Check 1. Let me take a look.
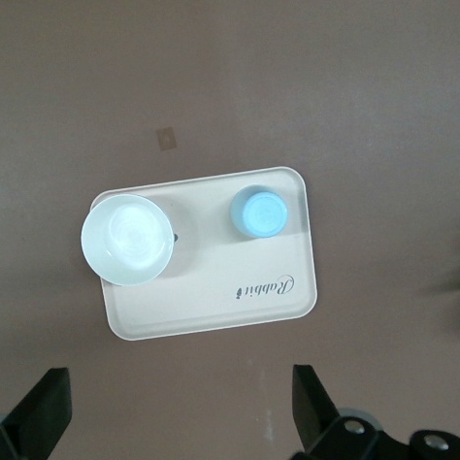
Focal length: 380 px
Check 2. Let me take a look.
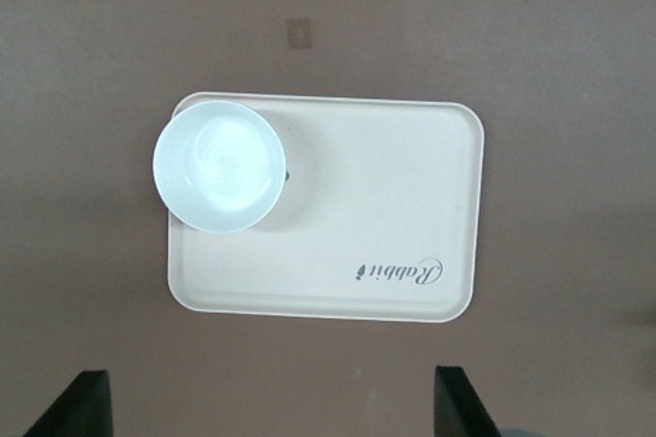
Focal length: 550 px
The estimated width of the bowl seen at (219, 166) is twelve centimetres.
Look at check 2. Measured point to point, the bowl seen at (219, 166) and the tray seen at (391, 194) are seventeen centimetres apart.
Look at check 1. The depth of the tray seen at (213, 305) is fifty-five centimetres.
